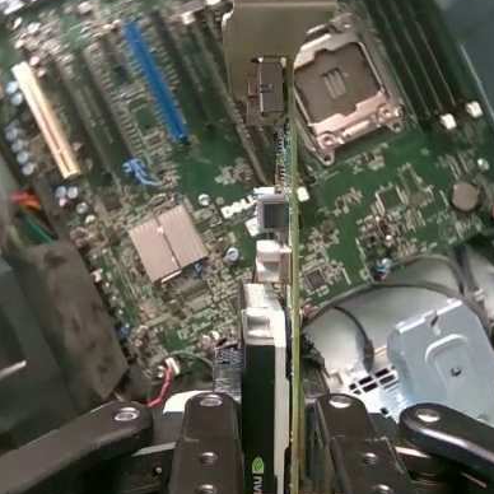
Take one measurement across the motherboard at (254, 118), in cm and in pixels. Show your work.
Physical size ~ 30.4 cm
Endpoints: (46, 210), (436, 39)
Apparent size = sqrt((436 - 46)**2 + (210 - 39)**2) = 426 px
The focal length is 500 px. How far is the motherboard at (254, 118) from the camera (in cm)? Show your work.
Distance from the camera = focal length * physical size / apparent size = 500 * 30.4 / 426 = 35.7 cm
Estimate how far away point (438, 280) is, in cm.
37.7
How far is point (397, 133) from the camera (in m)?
0.36
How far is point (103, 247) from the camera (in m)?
0.36
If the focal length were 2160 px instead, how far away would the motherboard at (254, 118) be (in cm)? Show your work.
Distance from the camera = focal length * physical size / apparent size = 2160 * 30.4 / 426 = 154.1 cm
